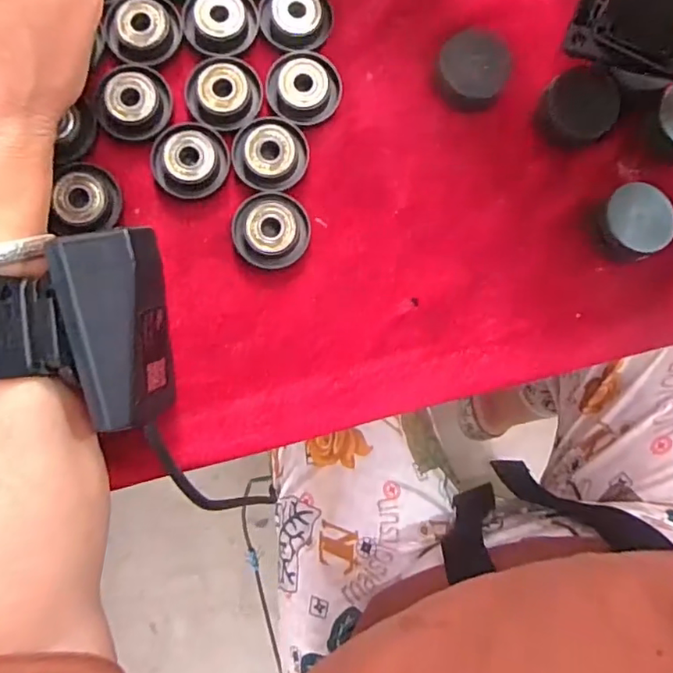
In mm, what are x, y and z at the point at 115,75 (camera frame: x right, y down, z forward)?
(-96, -113, 234)

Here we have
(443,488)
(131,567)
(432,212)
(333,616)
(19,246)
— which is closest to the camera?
(19,246)

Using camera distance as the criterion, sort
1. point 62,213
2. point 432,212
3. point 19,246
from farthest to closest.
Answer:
point 432,212
point 62,213
point 19,246

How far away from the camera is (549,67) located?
0.253 meters

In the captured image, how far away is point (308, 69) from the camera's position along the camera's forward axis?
0.239 metres

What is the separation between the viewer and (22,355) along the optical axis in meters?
0.188

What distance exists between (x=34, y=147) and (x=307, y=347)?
0.419ft

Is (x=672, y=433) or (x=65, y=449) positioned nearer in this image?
(x=65, y=449)

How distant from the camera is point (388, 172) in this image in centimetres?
24.8

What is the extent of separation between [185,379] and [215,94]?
0.124 m

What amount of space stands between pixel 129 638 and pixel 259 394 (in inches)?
36.28

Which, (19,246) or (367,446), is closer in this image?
(19,246)

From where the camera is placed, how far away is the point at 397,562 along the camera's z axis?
0.366 m

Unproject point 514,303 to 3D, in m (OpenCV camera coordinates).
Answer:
(0.081, -0.015, 0.246)

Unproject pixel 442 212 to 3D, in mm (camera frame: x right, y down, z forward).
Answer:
(49, -57, 249)

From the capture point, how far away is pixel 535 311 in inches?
9.70

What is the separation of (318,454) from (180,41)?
257mm

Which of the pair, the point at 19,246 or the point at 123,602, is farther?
the point at 123,602

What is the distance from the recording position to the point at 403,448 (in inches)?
15.30

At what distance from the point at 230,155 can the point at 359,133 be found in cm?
6.0

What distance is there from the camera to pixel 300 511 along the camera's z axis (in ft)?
1.244

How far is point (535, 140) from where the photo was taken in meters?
0.253

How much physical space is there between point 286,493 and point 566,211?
259 millimetres
